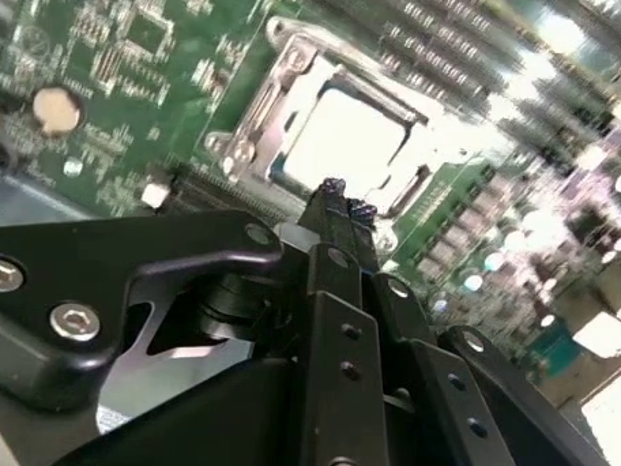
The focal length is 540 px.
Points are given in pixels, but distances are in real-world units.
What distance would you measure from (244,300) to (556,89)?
0.177 m

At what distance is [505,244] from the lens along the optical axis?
0.256 metres

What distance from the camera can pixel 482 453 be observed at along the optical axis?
3.01 inches

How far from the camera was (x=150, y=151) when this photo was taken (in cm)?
24.6

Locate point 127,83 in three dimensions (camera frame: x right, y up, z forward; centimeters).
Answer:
(-7.9, 6.4, 23.2)

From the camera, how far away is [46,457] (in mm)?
63

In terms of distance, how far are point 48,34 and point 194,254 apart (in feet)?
0.583

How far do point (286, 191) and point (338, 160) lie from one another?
2.9 cm

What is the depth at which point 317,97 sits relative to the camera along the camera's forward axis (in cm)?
22.6

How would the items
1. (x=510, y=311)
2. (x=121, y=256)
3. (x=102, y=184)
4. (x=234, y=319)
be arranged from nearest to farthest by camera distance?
1. (x=121, y=256)
2. (x=234, y=319)
3. (x=102, y=184)
4. (x=510, y=311)

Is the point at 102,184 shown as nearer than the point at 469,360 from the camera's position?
No

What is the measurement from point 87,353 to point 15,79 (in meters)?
0.211

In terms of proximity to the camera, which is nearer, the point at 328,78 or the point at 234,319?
the point at 234,319

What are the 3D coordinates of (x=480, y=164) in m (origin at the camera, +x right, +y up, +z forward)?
(0.075, 0.030, 0.243)

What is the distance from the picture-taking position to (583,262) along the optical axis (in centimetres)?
26.4

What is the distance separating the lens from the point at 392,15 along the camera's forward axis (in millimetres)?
214

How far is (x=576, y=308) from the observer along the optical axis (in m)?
0.260

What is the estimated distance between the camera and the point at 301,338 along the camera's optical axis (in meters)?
0.090

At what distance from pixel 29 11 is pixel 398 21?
14.9cm

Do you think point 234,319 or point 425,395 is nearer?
point 425,395

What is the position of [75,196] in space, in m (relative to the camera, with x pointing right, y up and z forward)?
(-0.113, 0.017, 0.258)

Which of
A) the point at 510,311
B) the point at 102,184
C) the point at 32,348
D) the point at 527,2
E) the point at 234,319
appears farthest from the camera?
the point at 510,311

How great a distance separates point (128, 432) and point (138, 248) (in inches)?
1.38
